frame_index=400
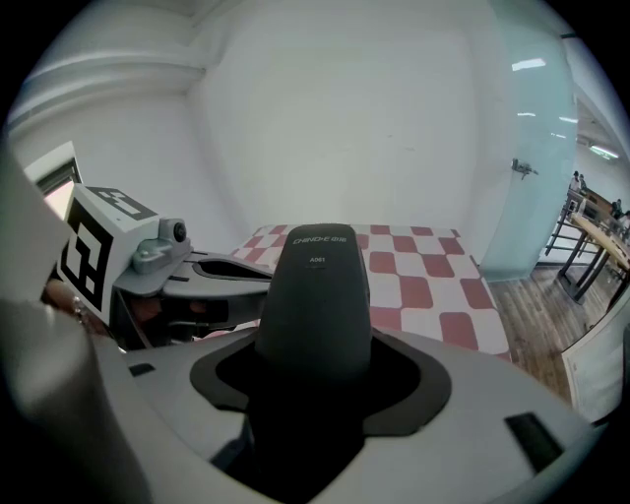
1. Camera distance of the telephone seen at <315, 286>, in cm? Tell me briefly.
Estimated at 9 centimetres.
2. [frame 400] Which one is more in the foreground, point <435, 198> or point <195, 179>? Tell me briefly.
Looks like point <435, 198>.
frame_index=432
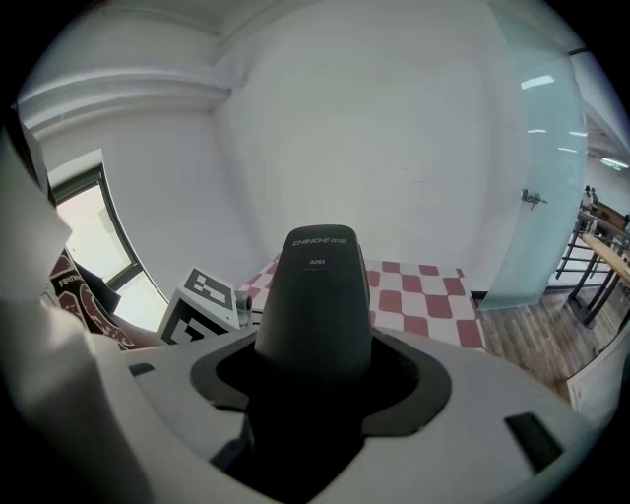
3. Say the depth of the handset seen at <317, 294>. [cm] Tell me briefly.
Depth: 8 centimetres.
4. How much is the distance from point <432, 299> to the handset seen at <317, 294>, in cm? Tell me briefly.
Roughly 45 centimetres.
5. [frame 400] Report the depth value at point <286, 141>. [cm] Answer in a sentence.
It's roughly 87 centimetres from the lens.
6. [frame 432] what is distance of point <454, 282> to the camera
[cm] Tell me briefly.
38 centimetres.
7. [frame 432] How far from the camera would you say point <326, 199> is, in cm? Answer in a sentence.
Point <326, 199> sits about 108 centimetres away.
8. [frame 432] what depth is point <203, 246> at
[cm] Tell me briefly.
Roughly 117 centimetres from the viewpoint.
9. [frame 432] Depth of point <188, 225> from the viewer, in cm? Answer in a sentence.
The camera is 103 centimetres from point <188, 225>.
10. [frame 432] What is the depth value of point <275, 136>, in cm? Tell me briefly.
Approximately 93 centimetres.
